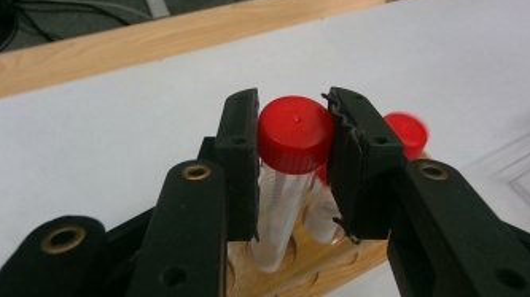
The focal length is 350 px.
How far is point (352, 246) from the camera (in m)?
0.162
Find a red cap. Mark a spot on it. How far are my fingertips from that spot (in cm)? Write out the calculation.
Where the fingertips would meet: at (290, 130), depth ≈ 11.4 cm
Red cap: at (409, 127), depth ≈ 14.8 cm
Forward = object depth - fingertip depth = 14.8 - 11.4 = 3.4 cm
Right of the fingertips ≈ 5.4 cm
Down from the fingertips ≈ 0.1 cm
Distance = √(forward² + right² + down²) = √(3.4² + 5.4² + 0.1²) = 6.4 cm
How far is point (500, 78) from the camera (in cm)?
37.1
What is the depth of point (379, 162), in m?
0.063
